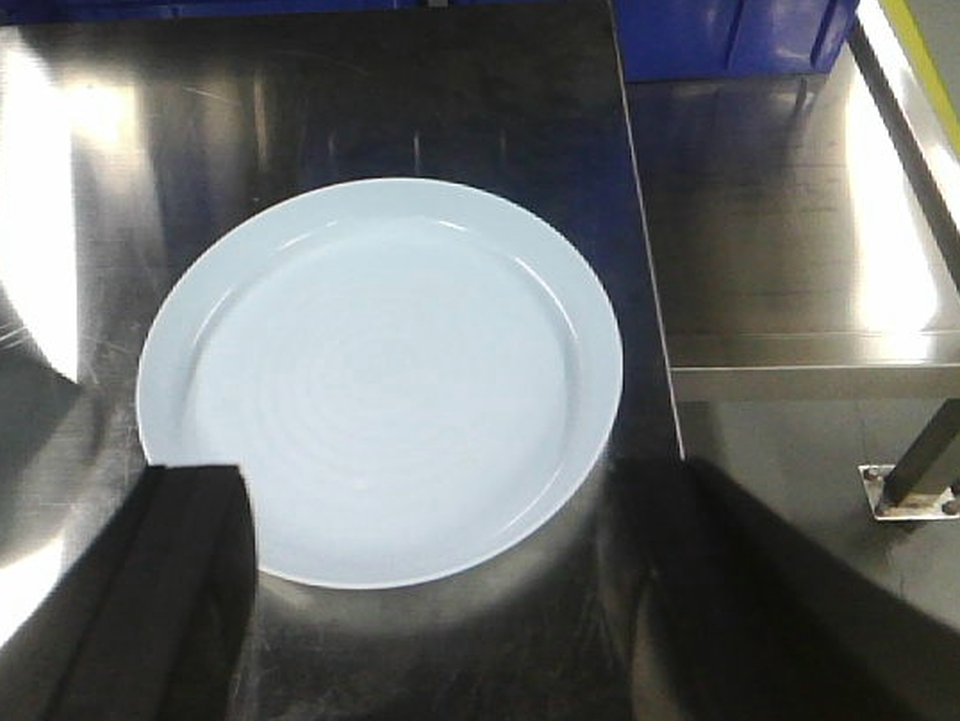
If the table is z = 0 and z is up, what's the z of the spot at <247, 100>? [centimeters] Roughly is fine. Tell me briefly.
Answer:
Measured up from the table, the spot at <247, 100> is at 0 cm.
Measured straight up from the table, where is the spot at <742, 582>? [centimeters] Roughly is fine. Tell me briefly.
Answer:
Measured up from the table, the spot at <742, 582> is at 21 cm.
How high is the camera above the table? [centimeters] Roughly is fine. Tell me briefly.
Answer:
The lens's height over the table is 29 cm.
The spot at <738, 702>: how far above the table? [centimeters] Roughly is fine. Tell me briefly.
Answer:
Measured up from the table, the spot at <738, 702> is at 21 cm.
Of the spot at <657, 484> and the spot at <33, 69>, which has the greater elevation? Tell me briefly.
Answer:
The one that's higher is the spot at <657, 484>.
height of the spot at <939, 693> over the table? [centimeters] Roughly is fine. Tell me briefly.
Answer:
Relative to the table, the height of the spot at <939, 693> is 22 cm.
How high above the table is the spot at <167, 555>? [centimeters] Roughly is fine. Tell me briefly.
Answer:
Relative to the table, the height of the spot at <167, 555> is 21 cm.
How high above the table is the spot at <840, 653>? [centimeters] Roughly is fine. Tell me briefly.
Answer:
The spot at <840, 653> is 22 cm above the table.
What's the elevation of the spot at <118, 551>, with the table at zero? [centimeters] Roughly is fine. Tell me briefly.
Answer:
The spot at <118, 551> is 21 cm above the table.
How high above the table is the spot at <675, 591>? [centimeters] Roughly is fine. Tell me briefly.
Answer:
Measured up from the table, the spot at <675, 591> is at 21 cm.
